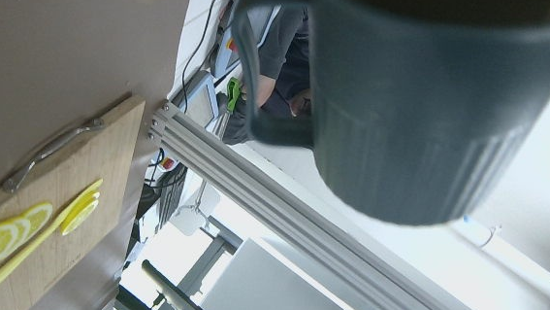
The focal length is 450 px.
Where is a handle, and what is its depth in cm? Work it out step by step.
Location: (12, 183)
Opposite edges: (2, 188), (98, 118)
Size in pixels = √((98 − 2)² + (188 − 118)²) = 119 px
Actual size ≈ 11.6 cm
Depth = focal length × actual size / size in pixels = 450 × 11.6 / 119 = 43.9 cm
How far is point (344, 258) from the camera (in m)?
0.558
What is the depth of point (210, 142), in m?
0.598
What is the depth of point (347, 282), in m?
0.570
